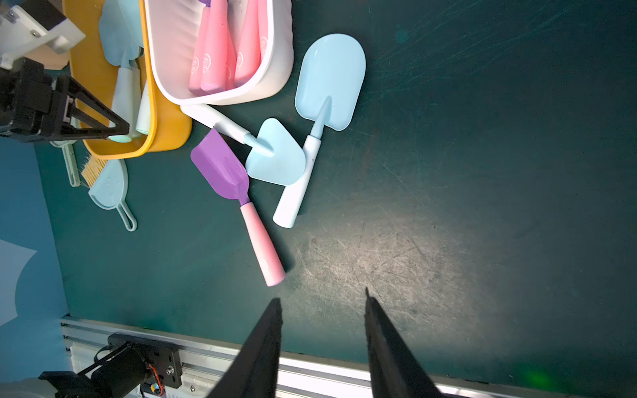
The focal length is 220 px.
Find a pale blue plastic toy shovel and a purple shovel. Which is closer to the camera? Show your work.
Pale blue plastic toy shovel: at (332, 68), depth ~ 23.6 cm
Purple shovel: at (215, 161), depth ~ 29.9 cm
Compare the depths: 23.6 < 29.9
Closer: pale blue plastic toy shovel
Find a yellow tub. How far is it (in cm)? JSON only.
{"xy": [94, 72], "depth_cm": 33.5}
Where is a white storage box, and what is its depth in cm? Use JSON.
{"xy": [173, 17], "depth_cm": 27.1}
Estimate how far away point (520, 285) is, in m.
0.204
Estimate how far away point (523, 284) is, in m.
0.203
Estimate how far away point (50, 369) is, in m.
0.518
